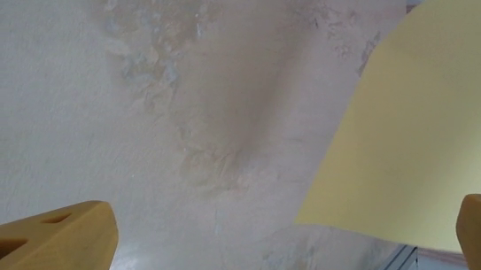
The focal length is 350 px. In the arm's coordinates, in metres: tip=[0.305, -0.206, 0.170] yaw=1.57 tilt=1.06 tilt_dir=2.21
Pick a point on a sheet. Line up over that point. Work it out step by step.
Sheet: pixel (443, 142)
Where the gripper would land: (45, 164)
Error right in the image ≈ 0.144 m
Error up in the image ≈ 0.012 m
Image right, in the arm's axes = (cos(yaw), sin(yaw)) = (cos(1.57), sin(1.57)) = (0.001, 1.000)
Image up, in the arm's axes = (-sin(yaw), cos(yaw)) = (-1.000, 0.001)
Move = error right * image right + error up * image up = 0.144 * (0.001, 1.000) + 0.012 * (-1.000, 0.001) = (-0.012, 0.144) m
Goal = tip + move = (0.305, -0.206) + (-0.012, 0.144) = (0.293, -0.062) m
Length of the move = sqrt((-0.012)^2 + 0.144^2) = 0.144 m
Lined up to begin with (within 0.02 m)? 0.144 >= 0.02, so no
